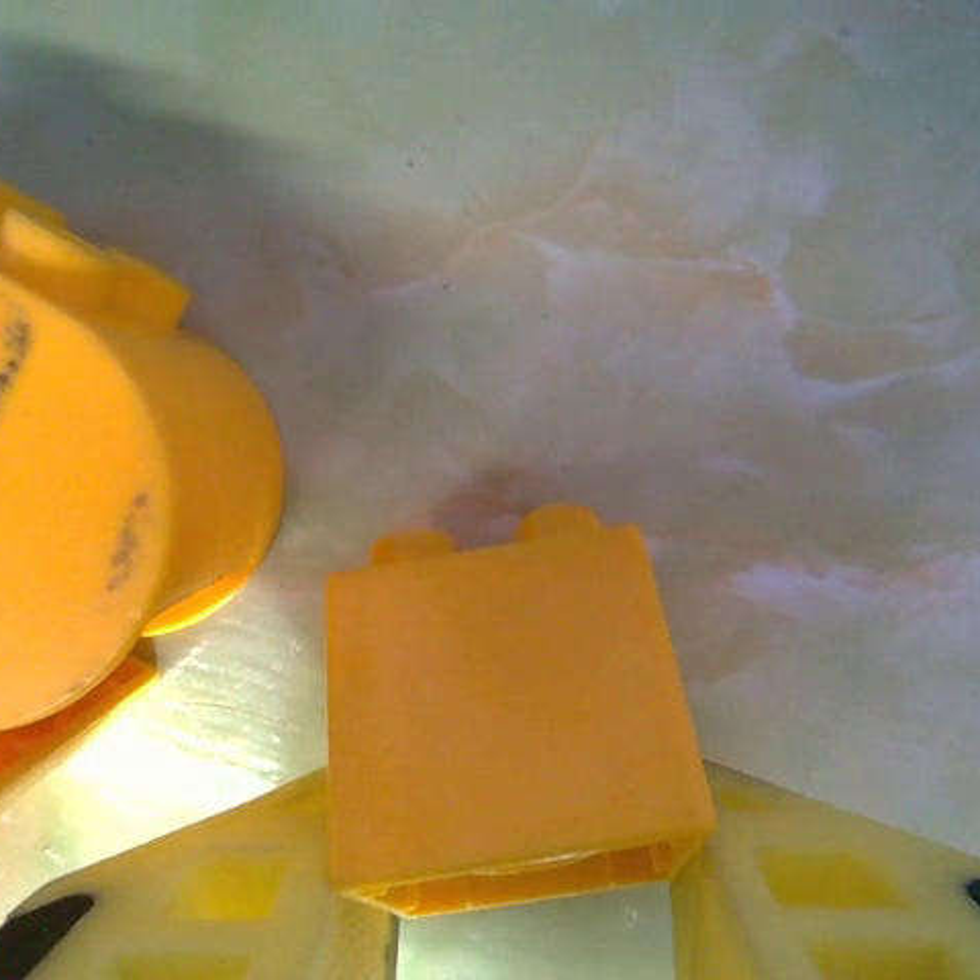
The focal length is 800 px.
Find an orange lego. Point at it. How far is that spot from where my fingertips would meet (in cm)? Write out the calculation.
Where the fingertips would meet: pixel (529, 802), depth ≈ 9.3 cm
Orange lego: pixel (515, 754), depth ≈ 7.0 cm
Forward = object depth - fingertip depth = 7.0 - 9.3 = -2.3 cm
Right of the fingertips ≈ -0.2 cm
Down from the fingertips ≈ -1.3 cm
Straight-line distance = √(forward² + right² + down²) = √((-2.3)² + (-0.2)² + (-1.3)²) = 2.6 cm
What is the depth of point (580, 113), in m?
0.090
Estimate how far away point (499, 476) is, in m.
0.094
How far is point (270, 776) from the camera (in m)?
0.099
